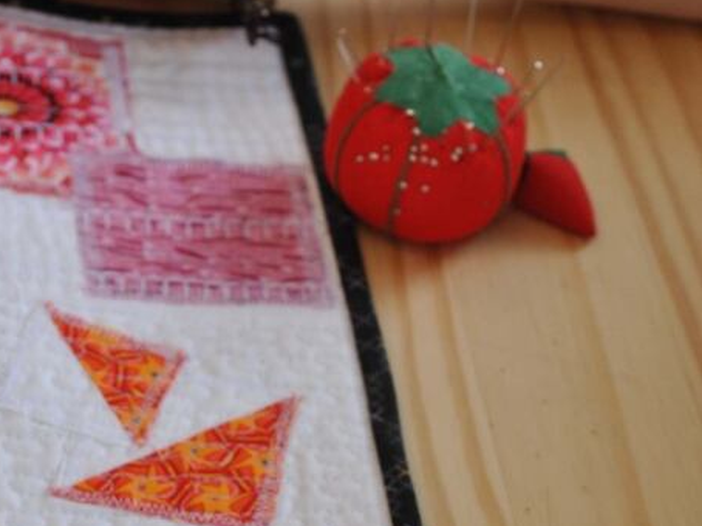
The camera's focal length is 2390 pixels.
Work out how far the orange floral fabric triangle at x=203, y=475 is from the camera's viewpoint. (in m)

0.590

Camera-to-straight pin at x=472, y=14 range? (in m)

0.725

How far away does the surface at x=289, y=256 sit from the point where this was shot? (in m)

0.645

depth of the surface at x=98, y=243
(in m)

0.640

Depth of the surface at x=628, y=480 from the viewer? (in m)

0.602

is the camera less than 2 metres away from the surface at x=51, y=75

Yes.

